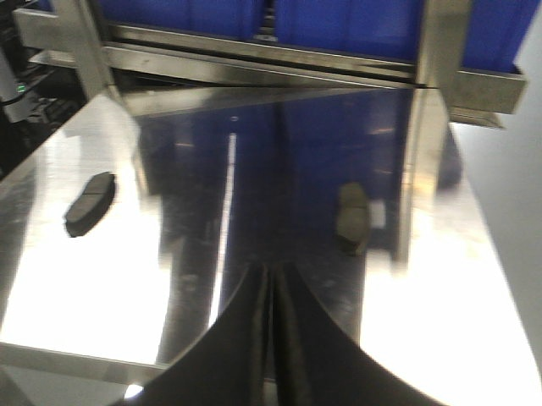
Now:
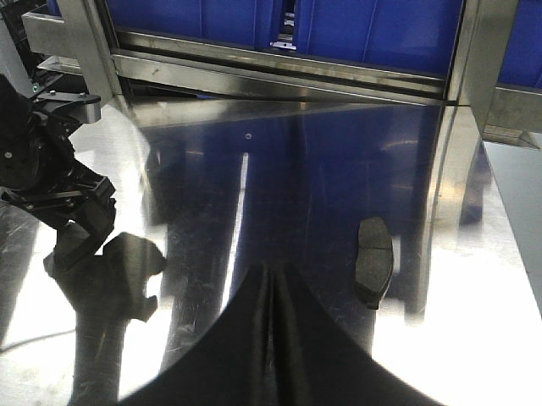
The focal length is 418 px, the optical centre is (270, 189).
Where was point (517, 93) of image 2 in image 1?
[481, 76]
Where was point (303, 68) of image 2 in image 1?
[284, 57]
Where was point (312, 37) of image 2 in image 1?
[292, 28]
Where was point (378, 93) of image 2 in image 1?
[354, 78]
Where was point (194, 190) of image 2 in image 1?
[187, 166]
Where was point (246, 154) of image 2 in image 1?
[233, 134]
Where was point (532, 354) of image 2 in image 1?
[491, 285]
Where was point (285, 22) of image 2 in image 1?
[265, 16]
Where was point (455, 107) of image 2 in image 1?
[424, 90]
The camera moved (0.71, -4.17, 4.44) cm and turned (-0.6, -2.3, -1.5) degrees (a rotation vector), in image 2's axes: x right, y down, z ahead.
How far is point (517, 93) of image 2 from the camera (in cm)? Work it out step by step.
Same point in image 1: (481, 76)
Lens distortion: small
With the camera's turn undone = (481, 76) rotated by (0.6, 2.3, 1.5) degrees = (506, 75)
Shift in y = 75 − 93 = -18 px
Pixels from centre = 75 − 189 = -114 px
Depth = (focal length × move down − pixels from centre × move ahead) / shift = (418 × (-4.17) − (-114) × 4.44) / (-18) = (-1743.06 − (-506.16)) / (-18) = -1236.9 / (-18) = 68.7 cm
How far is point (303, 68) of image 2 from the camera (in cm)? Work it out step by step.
Same point in image 1: (284, 57)
Lens distortion: small
With the camera's turn undone = (284, 57) rotated by (0.6, 2.3, 1.5) degrees = (304, 52)
Shift in y = 52 − 68 = -16 px
Pixels from centre = 52 − 189 = -137 px
Depth = (focal length × move down − pixels from centre × move ahead) / shift = (418 × (-4.17) − (-137) × 4.44) / (-16) = (-1743.06 − (-608.28)) / (-16) = -1134.78 / (-16) = 70.9 cm
